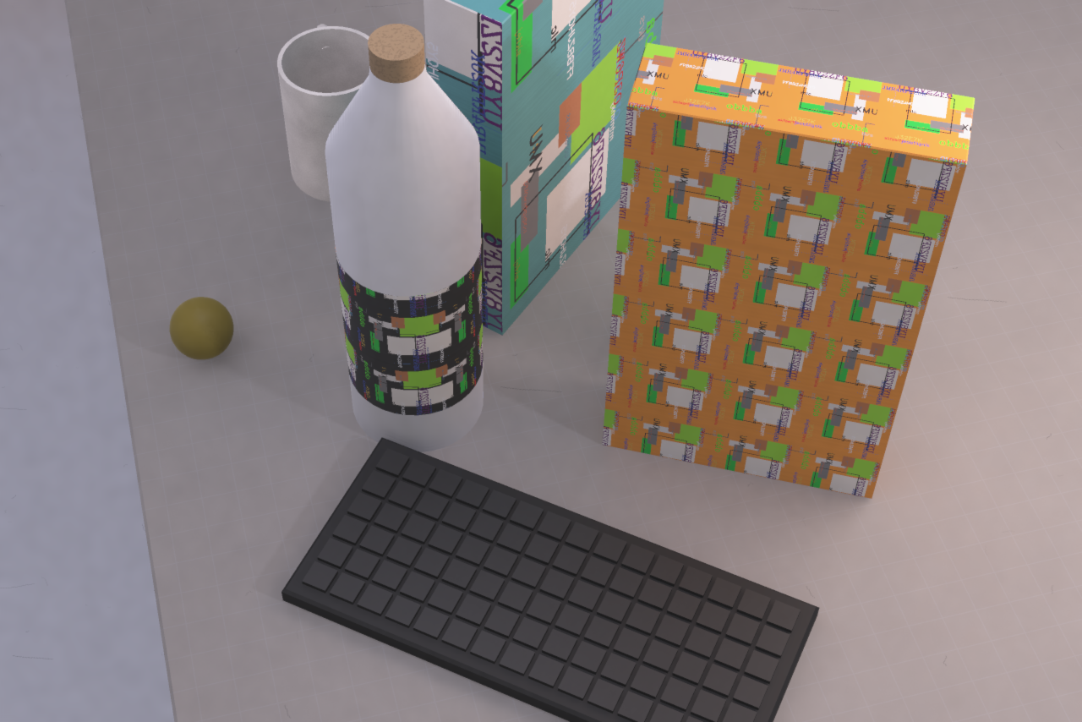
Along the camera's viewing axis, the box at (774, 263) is 988 mm out.
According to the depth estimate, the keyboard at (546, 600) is 1062 mm from the camera.
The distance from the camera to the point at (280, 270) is 1250 mm.
